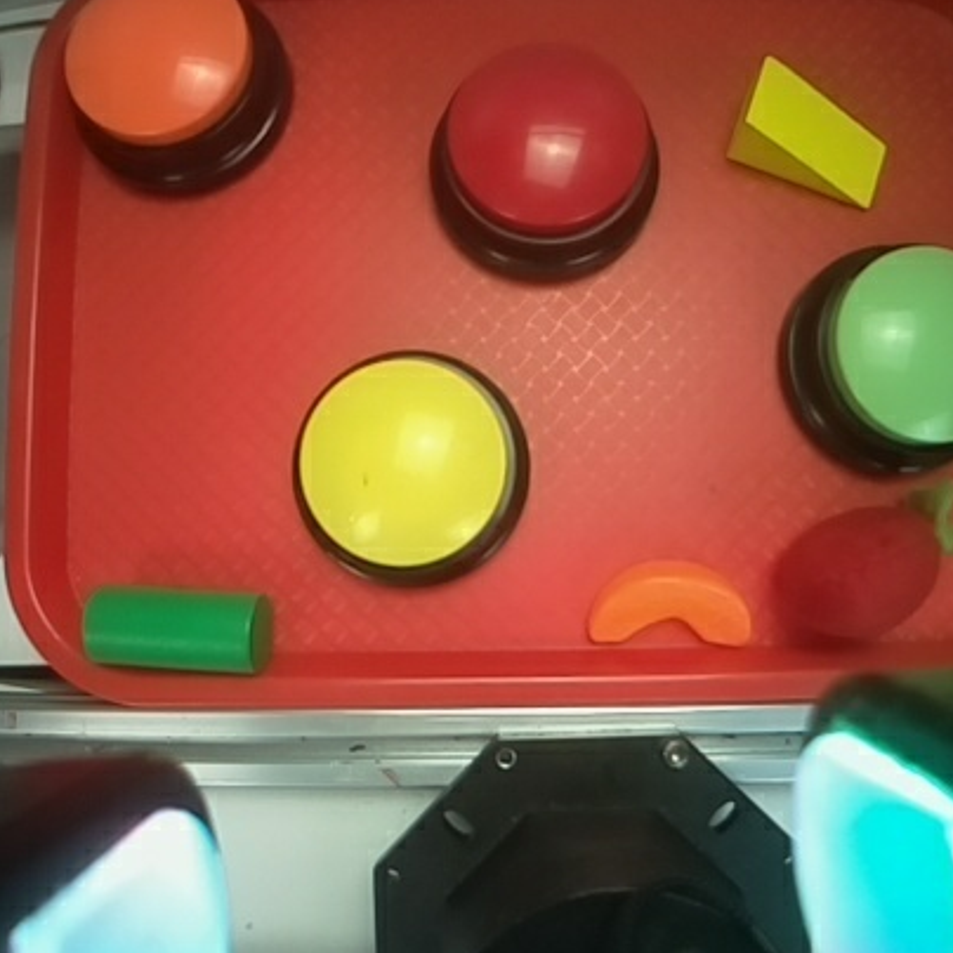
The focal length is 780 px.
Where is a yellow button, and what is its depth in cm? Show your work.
Pixel: (406, 475)
Edge pixels: (298, 464), (522, 464)
Apparent span = 522 - 298 = 224 px
True span ≈ 7.7 cm
Distance = focal length · true span / apparent span = 780 · 7.7 / 224 = 26.8 cm
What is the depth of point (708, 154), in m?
0.309
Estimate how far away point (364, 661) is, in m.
0.288
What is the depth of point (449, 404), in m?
0.264
